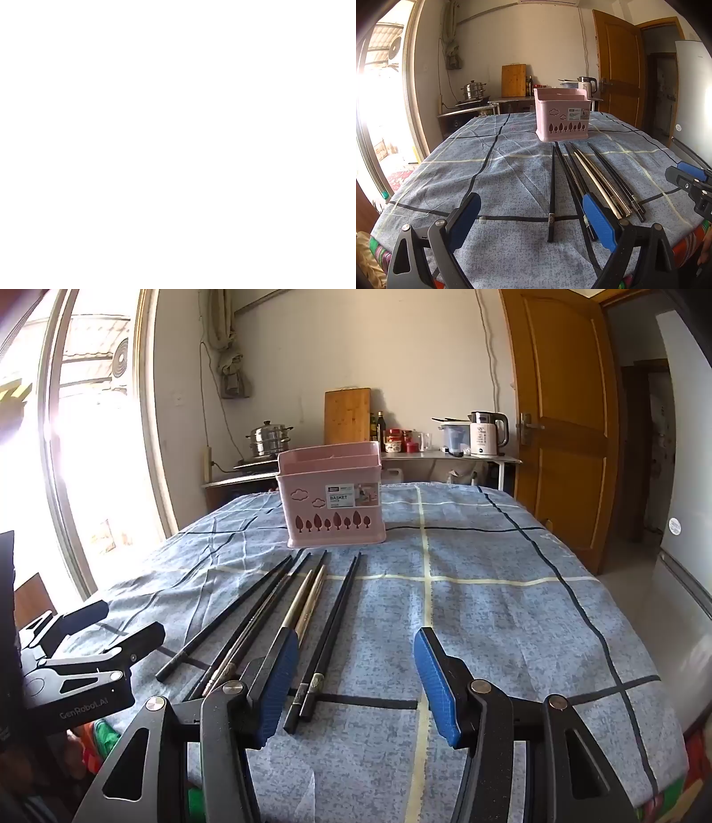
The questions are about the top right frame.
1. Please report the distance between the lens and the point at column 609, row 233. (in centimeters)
approx. 6.1 cm
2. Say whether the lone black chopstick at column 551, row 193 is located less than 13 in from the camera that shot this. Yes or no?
yes
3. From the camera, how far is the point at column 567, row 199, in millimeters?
approx. 183 mm
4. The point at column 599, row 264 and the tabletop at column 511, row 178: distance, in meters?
approx. 0.187 m
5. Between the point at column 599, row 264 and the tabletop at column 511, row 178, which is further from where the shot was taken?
the tabletop at column 511, row 178
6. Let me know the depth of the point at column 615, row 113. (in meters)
approx. 1.418 m
